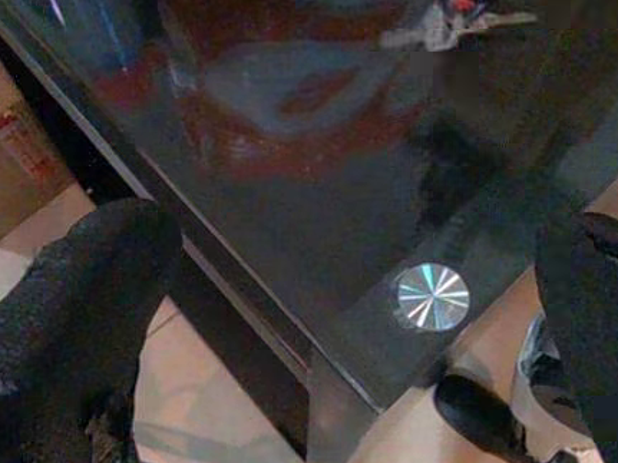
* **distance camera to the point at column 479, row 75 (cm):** 31.1
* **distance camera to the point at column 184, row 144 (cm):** 30.3
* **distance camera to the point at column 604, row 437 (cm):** 7.9
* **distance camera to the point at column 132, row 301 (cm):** 8.3
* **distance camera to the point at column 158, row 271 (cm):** 9.3
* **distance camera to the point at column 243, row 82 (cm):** 31.8
